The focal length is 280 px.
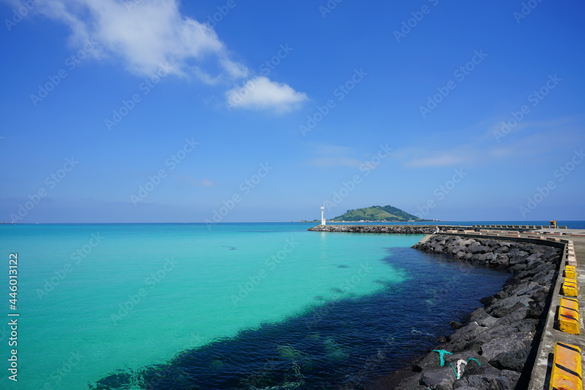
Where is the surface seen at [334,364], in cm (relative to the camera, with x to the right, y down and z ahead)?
(125, 506, 845)

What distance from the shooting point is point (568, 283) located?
895 cm

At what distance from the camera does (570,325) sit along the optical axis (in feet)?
19.8

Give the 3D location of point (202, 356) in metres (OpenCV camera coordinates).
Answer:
(-2.92, 5.28, 9.23)

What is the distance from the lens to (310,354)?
29.8 feet

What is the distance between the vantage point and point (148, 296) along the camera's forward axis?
17000 millimetres

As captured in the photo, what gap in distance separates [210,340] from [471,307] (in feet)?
39.9

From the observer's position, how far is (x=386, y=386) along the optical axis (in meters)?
7.39

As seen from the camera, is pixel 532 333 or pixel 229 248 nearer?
pixel 532 333

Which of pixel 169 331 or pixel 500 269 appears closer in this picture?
pixel 169 331

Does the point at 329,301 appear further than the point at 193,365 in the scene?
Yes

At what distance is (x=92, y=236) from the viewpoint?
7600 cm

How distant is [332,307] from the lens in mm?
14102

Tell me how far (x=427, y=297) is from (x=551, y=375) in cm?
1175

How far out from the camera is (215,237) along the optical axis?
75.1 metres

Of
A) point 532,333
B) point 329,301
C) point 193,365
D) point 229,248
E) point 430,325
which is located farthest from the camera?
point 229,248

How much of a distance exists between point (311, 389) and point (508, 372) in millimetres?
4390

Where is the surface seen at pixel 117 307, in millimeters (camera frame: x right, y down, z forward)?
(-9097, 5882, 14758)

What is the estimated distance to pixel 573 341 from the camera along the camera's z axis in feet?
18.7

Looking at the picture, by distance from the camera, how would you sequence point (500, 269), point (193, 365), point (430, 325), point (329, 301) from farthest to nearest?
1. point (500, 269)
2. point (329, 301)
3. point (430, 325)
4. point (193, 365)

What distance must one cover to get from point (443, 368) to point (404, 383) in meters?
1.04

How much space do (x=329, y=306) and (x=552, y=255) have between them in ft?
51.8

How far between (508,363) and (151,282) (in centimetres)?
2098
